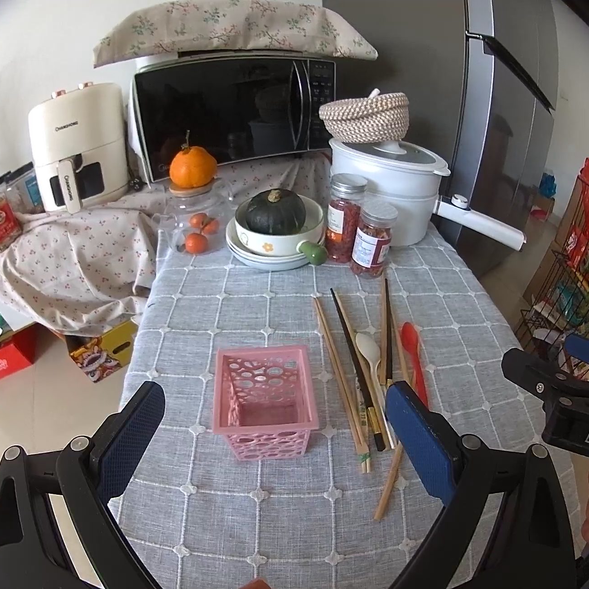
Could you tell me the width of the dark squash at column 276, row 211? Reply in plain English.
About 4 inches, judging by the image.
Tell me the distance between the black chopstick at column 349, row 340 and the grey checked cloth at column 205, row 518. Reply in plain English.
Around 11 inches, point to point.
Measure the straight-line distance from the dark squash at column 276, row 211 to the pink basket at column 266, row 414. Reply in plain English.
12 inches
